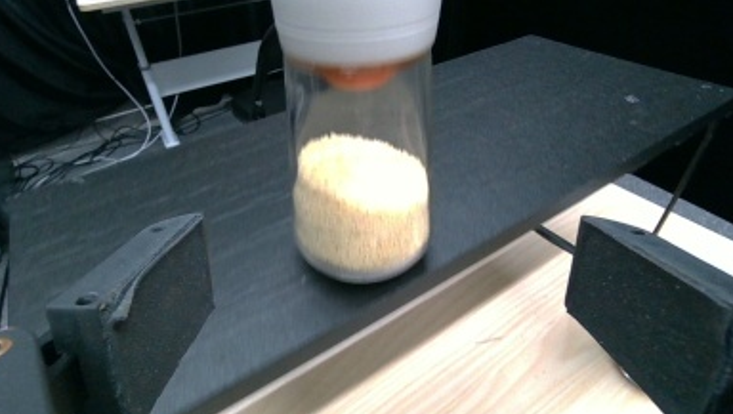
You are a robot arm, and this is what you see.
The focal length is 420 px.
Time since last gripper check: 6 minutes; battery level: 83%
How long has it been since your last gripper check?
6 minutes
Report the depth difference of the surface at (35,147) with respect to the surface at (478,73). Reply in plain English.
The surface at (35,147) sits deeper in the scene than the surface at (478,73), by 173.3 centimeters.
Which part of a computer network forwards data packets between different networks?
A router
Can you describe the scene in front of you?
A clear container of pale grains with a white lid is on a dark raised surface, between two black gripper fingers. Below is a light wooden surface, and in the background there are tangled cables, a white-legged piece of furniture and dark curtains.
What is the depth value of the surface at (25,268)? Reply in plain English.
The range from the camera to the surface at (25,268) is 22.0 centimeters.
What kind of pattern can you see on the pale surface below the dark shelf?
It has a light wood-grain pattern with fine streaks.
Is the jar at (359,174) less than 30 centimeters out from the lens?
yes
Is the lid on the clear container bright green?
No, the lid is white.
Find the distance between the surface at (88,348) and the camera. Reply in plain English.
Judging by eye, the surface at (88,348) is 6.0 centimeters from the camera.
